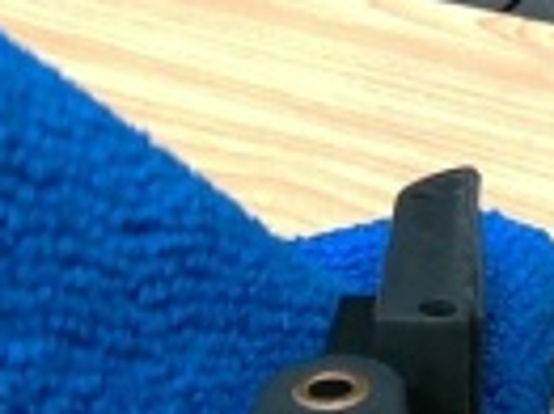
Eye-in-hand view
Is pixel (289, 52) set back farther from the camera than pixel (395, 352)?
yes
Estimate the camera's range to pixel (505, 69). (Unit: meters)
0.318m
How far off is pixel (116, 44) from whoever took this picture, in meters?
0.363m
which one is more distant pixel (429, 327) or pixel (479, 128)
pixel (479, 128)
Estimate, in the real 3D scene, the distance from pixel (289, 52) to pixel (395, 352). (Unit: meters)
0.277m
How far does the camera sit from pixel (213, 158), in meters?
0.305m
